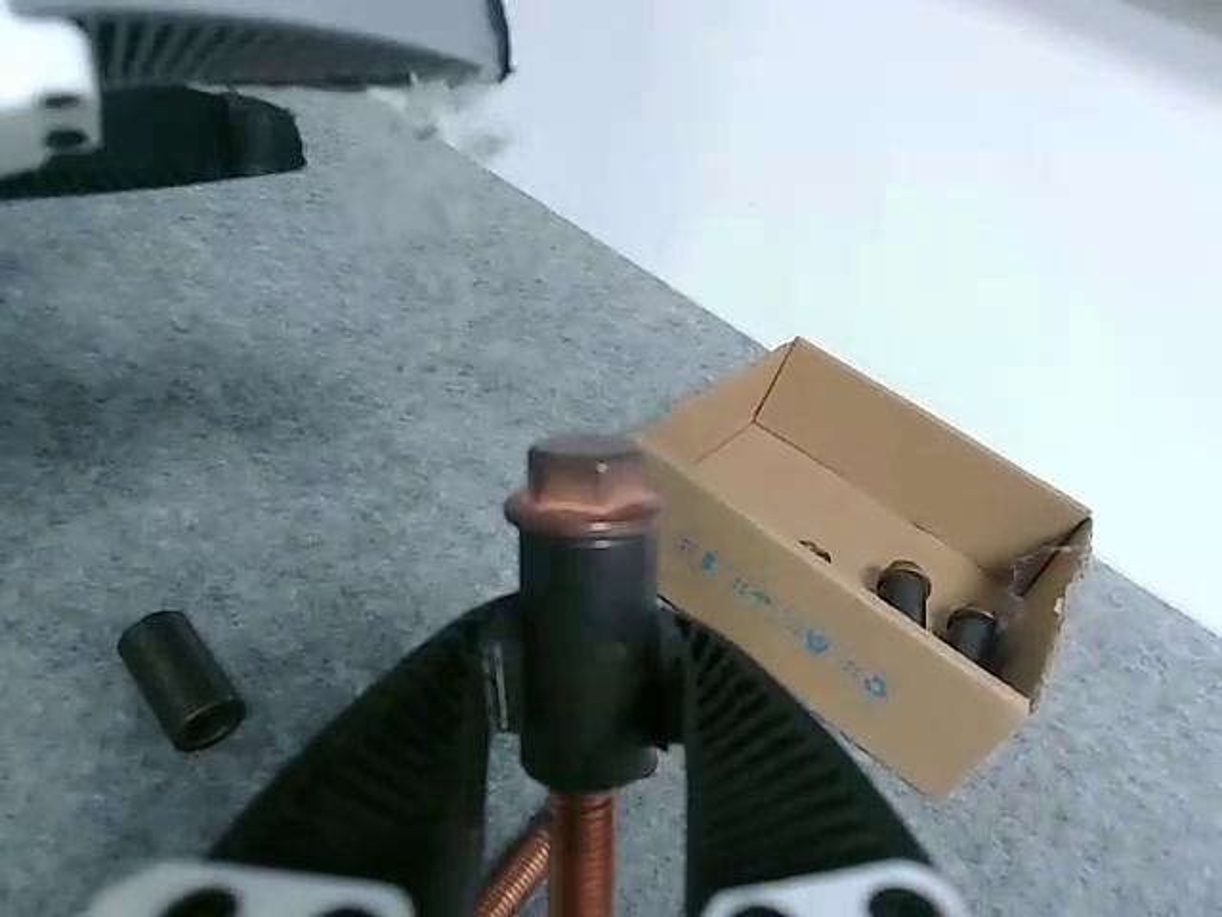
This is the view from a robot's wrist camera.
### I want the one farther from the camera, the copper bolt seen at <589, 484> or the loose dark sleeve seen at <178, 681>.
The loose dark sleeve.

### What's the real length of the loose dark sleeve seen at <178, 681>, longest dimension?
3.8 cm.

